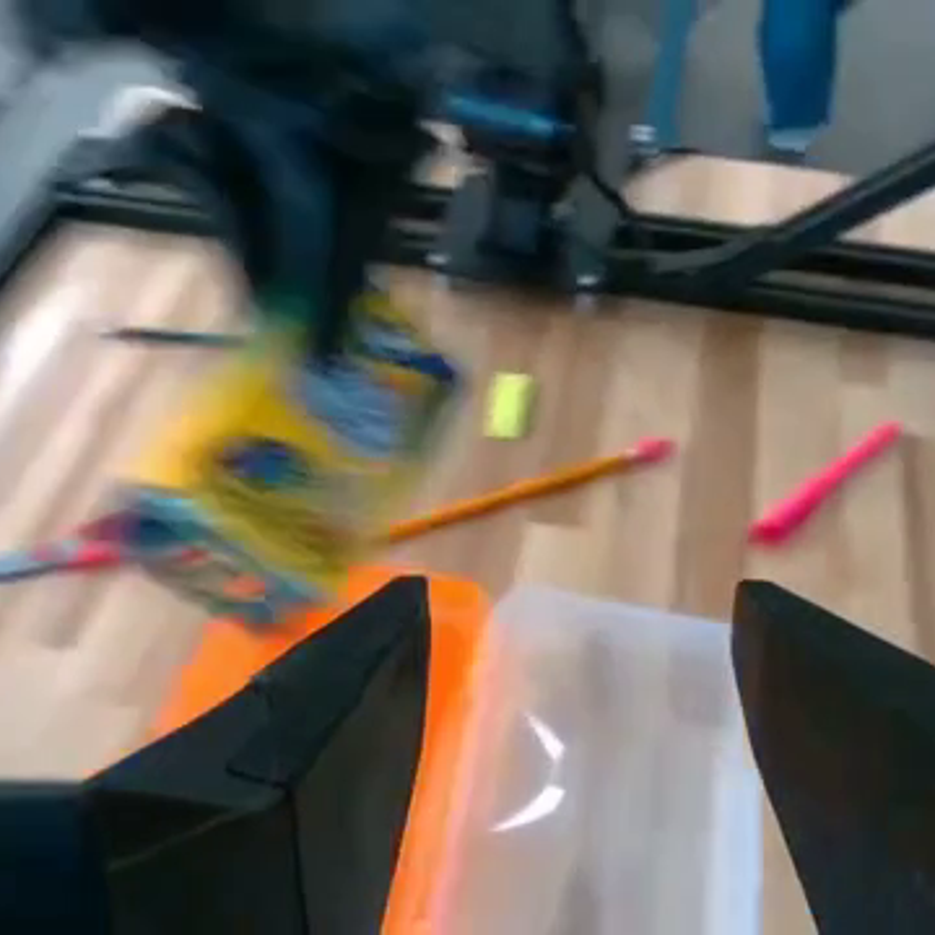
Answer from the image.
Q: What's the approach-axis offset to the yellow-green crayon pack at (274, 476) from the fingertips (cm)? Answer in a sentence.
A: The yellow-green crayon pack at (274, 476) lies ahead of the gripper tips, along the gripper axis, by 13.2 cm.
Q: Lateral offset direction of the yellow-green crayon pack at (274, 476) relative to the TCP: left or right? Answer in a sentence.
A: Measured against the claw, the yellow-green crayon pack at (274, 476) lies left.
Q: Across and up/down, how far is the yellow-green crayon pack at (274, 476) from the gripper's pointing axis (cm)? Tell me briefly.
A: The gripper should go 8.2 cm left and 2.8 cm down.
